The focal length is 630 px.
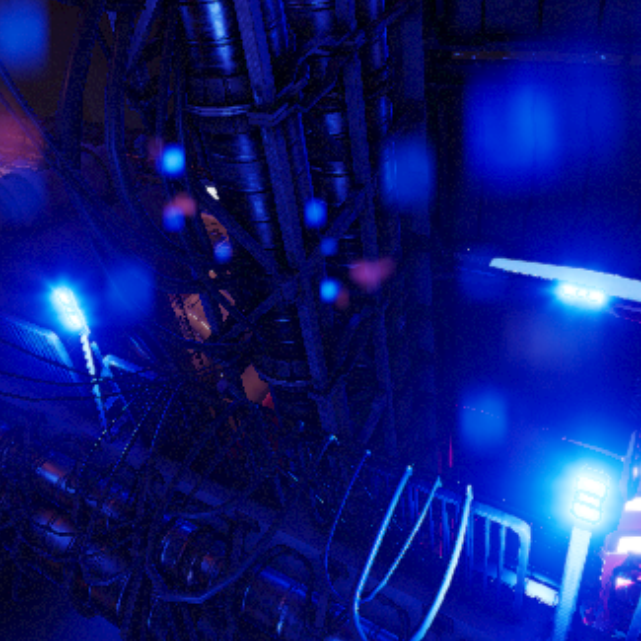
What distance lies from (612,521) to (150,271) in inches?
582

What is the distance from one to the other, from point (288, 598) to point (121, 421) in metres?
4.11

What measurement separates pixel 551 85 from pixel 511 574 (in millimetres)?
16866

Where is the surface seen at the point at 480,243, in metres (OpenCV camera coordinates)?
(3.22, -1.65, 13.19)

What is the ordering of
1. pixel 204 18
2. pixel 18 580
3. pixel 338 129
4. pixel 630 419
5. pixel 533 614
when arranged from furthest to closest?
pixel 18 580 → pixel 630 419 → pixel 338 129 → pixel 533 614 → pixel 204 18

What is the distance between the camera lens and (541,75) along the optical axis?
407 inches

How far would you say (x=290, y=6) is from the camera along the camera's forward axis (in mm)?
8862

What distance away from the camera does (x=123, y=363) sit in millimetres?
9561

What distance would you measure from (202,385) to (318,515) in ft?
12.2

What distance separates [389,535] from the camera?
9.29 m

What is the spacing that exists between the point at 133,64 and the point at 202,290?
122 inches

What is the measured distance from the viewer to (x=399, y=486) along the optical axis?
24.5ft

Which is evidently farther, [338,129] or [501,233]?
[501,233]

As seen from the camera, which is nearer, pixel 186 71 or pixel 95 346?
pixel 186 71

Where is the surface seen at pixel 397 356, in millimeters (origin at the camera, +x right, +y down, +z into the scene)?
(1568, 667, 13837)

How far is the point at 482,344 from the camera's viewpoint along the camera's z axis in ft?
50.2

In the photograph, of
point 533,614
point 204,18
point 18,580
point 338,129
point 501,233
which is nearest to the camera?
point 204,18

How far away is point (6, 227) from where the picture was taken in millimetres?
22479

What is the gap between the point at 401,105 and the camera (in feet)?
37.1

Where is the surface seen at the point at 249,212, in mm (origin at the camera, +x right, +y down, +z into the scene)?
(-999, -1519, 8519)

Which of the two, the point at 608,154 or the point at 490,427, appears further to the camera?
the point at 490,427

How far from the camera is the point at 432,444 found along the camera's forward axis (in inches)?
709

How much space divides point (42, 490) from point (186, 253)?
7193 mm
